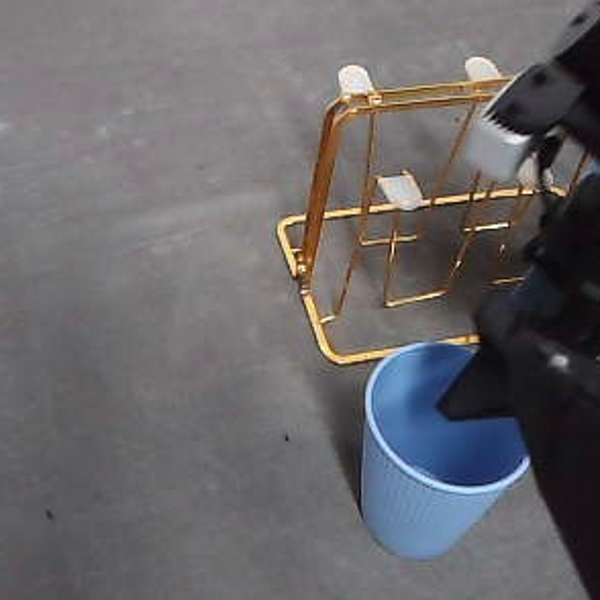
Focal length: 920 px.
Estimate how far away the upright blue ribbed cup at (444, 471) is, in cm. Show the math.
Physical span ≈ 11.3 cm
Edges: (444, 341), (444, 552)
Span in the image = 552 − 341 = 211 px
Distance from the camera = focal length × physical span ÷ span in the image = 920 × 11.3 ÷ 211 = 49.3 cm
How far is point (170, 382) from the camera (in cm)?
58.7
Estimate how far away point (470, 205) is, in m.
0.682
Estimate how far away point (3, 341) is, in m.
0.605
